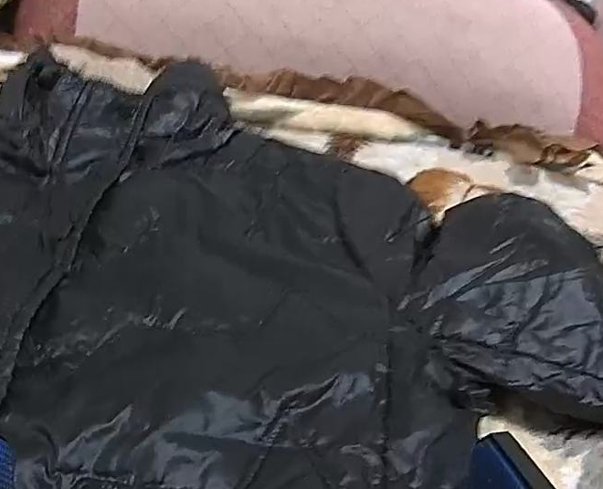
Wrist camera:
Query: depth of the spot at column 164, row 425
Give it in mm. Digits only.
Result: 204
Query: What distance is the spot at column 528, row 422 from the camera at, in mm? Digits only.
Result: 287
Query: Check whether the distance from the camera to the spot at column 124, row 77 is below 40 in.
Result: Yes
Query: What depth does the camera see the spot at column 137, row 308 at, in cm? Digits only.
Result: 26.4
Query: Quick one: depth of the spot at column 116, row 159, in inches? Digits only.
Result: 15.0
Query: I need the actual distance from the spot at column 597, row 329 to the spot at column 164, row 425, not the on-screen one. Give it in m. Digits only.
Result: 0.232
